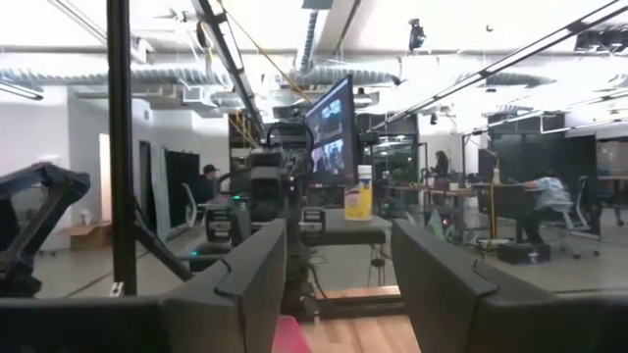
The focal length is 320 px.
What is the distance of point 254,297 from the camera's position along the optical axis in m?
0.063

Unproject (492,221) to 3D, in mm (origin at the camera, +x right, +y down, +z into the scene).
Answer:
(2569, 604, 4473)

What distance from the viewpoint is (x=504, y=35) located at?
4166 millimetres

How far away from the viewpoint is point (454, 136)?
5.246 metres

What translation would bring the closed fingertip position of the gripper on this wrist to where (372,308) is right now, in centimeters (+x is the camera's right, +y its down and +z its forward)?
(13.4, 28.7, 63.5)

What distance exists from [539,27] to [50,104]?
21.989 ft

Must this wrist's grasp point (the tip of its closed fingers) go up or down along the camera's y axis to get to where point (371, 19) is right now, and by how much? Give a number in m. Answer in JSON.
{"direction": "up", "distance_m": 1.925}

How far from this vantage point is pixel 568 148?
4.660 meters

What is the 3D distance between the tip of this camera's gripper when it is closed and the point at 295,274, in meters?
0.652

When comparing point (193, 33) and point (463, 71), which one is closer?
point (193, 33)

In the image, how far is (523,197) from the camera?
4.390 metres

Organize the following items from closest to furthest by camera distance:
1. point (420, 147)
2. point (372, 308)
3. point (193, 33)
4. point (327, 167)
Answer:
point (372, 308) < point (327, 167) < point (193, 33) < point (420, 147)

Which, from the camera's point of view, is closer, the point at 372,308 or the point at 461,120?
the point at 372,308

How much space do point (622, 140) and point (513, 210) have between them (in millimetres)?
2002

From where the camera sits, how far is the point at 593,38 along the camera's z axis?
166.66 inches

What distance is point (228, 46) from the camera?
9.092ft

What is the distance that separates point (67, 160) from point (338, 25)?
14.059 ft

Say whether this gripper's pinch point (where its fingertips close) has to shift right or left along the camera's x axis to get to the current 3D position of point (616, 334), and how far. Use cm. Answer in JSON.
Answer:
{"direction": "right", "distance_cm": 2.5}

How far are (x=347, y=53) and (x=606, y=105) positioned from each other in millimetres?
4123

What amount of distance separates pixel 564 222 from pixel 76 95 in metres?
7.335

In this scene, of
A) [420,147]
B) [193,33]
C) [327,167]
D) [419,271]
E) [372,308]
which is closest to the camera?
[419,271]

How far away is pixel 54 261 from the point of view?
431.7 centimetres

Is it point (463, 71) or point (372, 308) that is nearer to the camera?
point (372, 308)

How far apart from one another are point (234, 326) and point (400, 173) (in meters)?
5.505

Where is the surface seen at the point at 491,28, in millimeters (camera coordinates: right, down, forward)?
(2290, -1905, 3995)

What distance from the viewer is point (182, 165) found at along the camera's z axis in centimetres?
530.1

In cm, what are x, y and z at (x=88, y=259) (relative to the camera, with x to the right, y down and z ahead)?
(-312.8, 113.7, 442.0)
